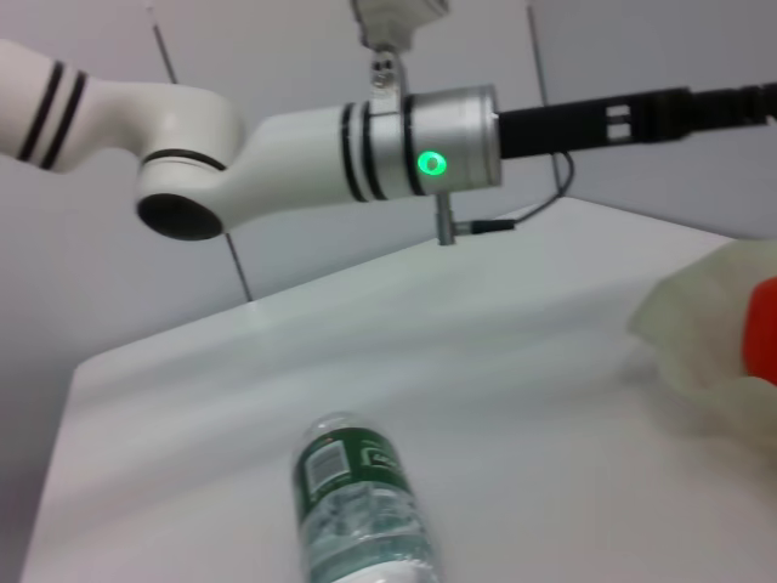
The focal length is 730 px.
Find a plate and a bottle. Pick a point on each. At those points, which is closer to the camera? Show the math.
Plate: pixel (698, 322), depth ≈ 45.8 cm
Bottle: pixel (358, 504), depth ≈ 33.3 cm
Compare the depths: 33.3 < 45.8
Closer to the camera: bottle
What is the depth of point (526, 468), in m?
0.421
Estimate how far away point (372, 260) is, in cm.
87.8
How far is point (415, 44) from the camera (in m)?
0.815
